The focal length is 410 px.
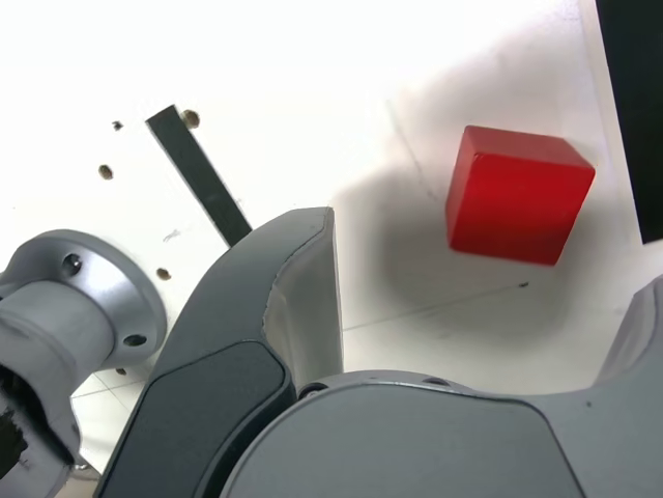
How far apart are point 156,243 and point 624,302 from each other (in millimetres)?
250

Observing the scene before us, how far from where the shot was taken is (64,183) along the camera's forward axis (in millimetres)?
228

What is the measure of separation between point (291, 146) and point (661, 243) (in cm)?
17.2

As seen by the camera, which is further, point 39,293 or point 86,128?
point 39,293

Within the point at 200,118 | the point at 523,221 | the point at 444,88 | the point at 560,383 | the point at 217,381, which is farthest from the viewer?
the point at 560,383

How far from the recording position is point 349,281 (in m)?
0.222

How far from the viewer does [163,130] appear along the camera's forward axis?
20.0cm

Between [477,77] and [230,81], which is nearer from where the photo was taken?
[477,77]

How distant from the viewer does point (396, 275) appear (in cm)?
21.4

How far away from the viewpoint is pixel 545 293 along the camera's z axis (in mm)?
201

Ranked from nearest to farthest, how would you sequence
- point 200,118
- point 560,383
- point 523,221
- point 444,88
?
point 523,221 → point 444,88 → point 200,118 → point 560,383

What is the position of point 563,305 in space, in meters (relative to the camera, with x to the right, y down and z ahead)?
(0.118, 0.028, 0.202)

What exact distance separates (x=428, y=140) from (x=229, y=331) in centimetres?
13.3

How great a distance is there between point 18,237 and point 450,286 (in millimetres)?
269

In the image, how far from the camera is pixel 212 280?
0.091 metres

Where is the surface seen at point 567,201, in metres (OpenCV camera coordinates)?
(0.081, -0.016, 0.136)

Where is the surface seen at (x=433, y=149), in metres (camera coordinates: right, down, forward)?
(0.046, -0.044, 0.178)

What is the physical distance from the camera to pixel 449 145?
176 millimetres

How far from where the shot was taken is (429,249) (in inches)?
7.96

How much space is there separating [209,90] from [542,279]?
0.183 m

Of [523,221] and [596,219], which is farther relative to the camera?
[596,219]

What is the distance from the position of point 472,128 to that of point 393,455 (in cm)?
14.8

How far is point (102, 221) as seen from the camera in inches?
9.32
